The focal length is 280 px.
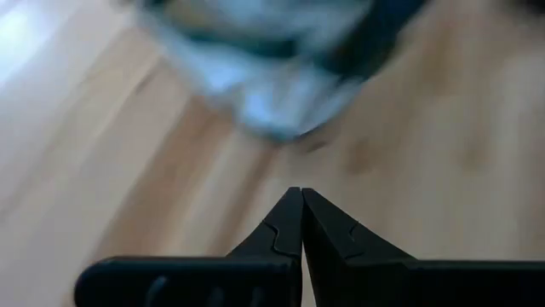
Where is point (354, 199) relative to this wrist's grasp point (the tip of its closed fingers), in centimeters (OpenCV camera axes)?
(5.5, 1.6, 11.4)

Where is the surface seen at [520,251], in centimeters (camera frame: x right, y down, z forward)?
(20.3, 7.9, 22.5)

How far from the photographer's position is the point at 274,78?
0.253m

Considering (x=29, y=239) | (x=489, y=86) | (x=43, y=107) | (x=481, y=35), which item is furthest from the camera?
(x=481, y=35)

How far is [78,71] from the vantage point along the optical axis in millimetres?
231

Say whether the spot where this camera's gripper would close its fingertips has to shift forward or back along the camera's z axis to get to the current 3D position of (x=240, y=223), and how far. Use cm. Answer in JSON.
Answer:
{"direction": "forward", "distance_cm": 9.6}

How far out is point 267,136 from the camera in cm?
23.3

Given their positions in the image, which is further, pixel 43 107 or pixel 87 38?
pixel 87 38

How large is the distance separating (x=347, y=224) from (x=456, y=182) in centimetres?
21.7

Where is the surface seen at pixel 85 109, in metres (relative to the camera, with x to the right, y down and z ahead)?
(-0.153, -0.037, 0.221)

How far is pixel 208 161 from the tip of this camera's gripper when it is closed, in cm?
12.7

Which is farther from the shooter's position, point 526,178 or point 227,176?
point 526,178

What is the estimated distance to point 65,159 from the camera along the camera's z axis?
0.206 metres

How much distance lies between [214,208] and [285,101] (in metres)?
0.111

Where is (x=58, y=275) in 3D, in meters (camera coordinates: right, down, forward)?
(-0.143, 0.079, 0.180)

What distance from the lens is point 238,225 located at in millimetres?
205

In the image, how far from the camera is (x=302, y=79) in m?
0.256

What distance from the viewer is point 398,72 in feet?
0.900

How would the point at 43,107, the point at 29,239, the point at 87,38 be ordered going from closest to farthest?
1. the point at 29,239
2. the point at 43,107
3. the point at 87,38

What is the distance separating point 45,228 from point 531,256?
374 millimetres

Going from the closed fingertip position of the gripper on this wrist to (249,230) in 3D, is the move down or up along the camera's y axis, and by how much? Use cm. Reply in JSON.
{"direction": "down", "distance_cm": 3.6}

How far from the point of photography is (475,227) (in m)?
0.228

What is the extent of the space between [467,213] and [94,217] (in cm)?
29.5

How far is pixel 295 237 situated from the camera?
6.8cm

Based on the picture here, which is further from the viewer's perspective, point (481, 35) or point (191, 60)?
point (481, 35)

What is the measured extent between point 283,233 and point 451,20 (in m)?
0.358

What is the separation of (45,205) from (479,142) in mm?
365
